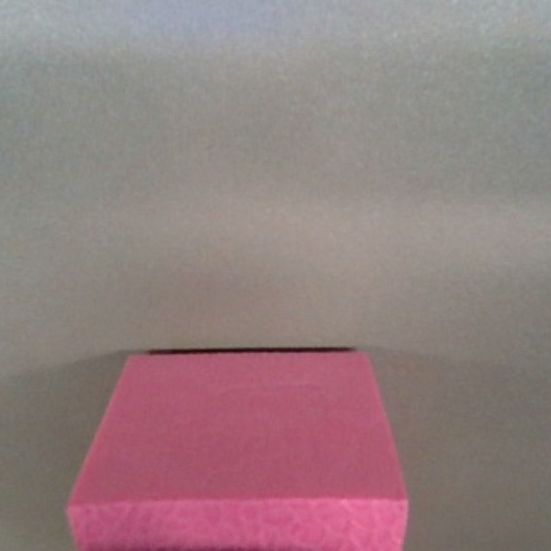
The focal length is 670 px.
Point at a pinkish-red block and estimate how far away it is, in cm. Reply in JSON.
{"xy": [236, 512], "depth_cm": 11.5}
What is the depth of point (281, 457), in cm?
12.4
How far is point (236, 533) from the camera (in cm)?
11.7
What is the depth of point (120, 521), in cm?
11.5
